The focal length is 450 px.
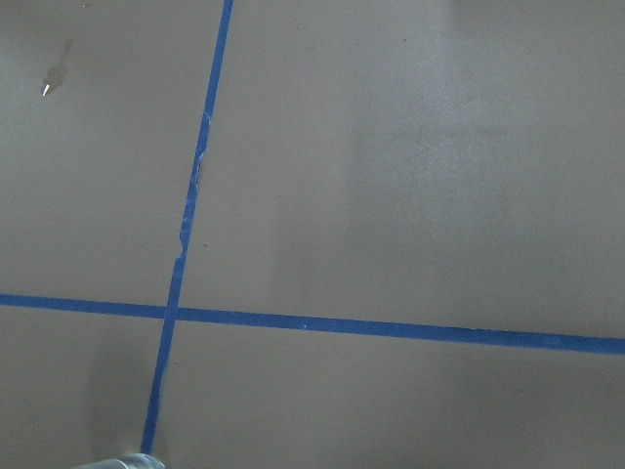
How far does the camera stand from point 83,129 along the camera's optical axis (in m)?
0.444

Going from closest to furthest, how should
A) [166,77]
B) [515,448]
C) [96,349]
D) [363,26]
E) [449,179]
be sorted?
[515,448], [449,179], [96,349], [363,26], [166,77]

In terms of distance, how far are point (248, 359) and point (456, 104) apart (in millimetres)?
257

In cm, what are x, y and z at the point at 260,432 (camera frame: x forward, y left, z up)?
(32.4, 3.8, -14.3)

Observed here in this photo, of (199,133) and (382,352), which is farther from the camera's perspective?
(199,133)

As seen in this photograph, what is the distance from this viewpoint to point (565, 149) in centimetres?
32.9

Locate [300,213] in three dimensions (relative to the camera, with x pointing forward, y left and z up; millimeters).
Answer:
(365, 11, 16)

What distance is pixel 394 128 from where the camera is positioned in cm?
36.6

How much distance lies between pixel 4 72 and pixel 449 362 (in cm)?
54.0

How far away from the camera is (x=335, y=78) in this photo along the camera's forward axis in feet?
1.285

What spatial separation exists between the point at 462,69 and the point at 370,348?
0.233m

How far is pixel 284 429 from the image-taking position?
0.321 metres

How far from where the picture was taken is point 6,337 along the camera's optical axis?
397 millimetres

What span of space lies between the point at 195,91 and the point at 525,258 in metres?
0.319

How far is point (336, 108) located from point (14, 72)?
368 millimetres

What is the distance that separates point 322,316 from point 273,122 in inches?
6.82

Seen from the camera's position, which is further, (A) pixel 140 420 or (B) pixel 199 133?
(B) pixel 199 133

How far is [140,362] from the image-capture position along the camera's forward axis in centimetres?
36.1

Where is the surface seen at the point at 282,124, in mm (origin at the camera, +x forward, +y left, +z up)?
(391, 27, 94)

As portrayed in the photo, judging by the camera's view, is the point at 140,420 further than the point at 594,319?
Yes

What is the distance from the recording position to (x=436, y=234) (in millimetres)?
335

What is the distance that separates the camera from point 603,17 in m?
0.351

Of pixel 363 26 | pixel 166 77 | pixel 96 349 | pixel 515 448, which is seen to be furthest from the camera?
pixel 166 77
